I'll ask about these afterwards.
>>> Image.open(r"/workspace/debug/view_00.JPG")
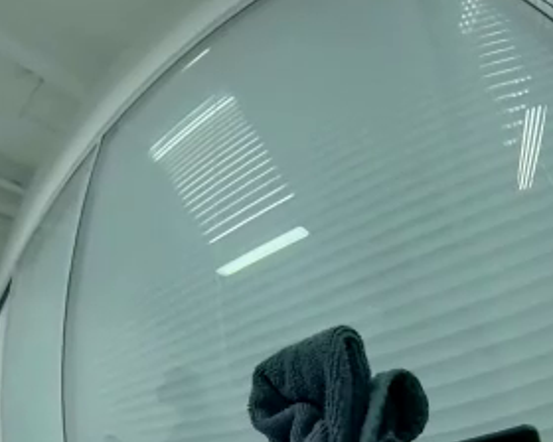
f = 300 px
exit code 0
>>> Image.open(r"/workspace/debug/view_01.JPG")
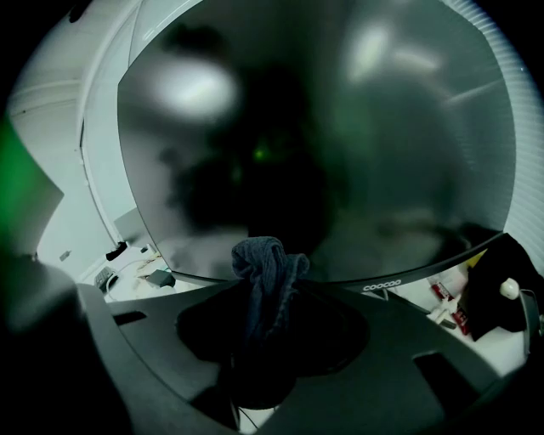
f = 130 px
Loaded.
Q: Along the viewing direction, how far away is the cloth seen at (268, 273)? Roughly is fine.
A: 0.09 m
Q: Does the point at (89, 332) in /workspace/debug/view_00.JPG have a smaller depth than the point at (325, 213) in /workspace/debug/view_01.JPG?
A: no
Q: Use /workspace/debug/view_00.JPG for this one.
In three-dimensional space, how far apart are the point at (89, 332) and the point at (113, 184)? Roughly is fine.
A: 0.44 m
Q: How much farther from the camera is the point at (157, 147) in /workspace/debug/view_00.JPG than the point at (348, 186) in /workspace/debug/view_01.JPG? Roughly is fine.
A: 0.73 m
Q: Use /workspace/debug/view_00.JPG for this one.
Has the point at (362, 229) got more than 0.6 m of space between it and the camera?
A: no
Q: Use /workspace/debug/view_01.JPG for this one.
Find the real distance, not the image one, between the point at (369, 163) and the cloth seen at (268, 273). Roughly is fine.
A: 0.11 m
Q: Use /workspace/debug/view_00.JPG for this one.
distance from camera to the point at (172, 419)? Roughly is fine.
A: 0.41 m
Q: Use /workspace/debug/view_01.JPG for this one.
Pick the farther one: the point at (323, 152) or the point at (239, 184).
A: the point at (239, 184)
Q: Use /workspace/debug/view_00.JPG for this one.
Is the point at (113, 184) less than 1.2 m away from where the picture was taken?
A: yes
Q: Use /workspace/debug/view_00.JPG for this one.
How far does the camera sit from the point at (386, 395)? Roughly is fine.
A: 0.08 m
